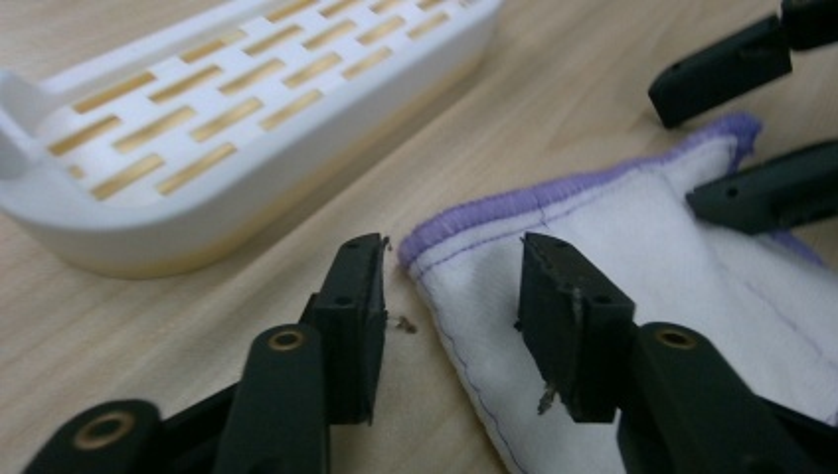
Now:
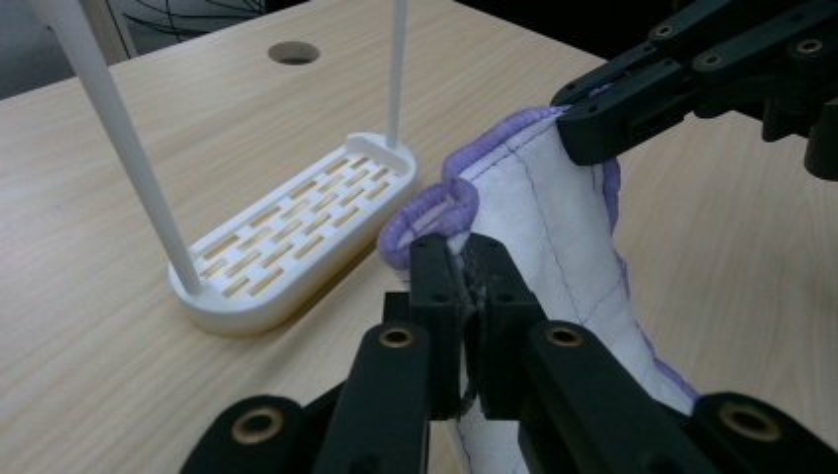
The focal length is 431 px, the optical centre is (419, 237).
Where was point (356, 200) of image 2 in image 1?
[390, 37]
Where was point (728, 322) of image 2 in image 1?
out of view
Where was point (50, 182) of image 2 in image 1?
out of view
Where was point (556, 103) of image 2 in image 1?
moved
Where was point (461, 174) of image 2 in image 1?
moved
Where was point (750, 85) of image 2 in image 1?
moved
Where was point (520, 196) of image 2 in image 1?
moved
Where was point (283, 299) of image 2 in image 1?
[227, 208]
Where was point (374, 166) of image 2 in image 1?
out of view
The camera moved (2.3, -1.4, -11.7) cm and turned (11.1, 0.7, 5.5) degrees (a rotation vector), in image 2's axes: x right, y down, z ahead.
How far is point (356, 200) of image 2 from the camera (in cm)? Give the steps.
In image 1: (390, 37)
Lens distortion: small
With the camera's turn undone = (390, 37) rotated by (-11.1, -0.7, -5.5) degrees = (373, 135)
Shift in y = 135 - 200 = -65 px
Pixels from centre = 135 - 237 = -102 px
Depth = (focal length * move down - pixels from centre * move ahead) / shift = (431 * (-1.4) - (-102) * (-11.7)) / (-65) = (-603.4 - 1193.4) / (-65) = -1796.8 / (-65) = 27.6 cm
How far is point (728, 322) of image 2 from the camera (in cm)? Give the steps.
In image 1: out of view, so can't triangulate
Depth by eye ~ 26.1 cm
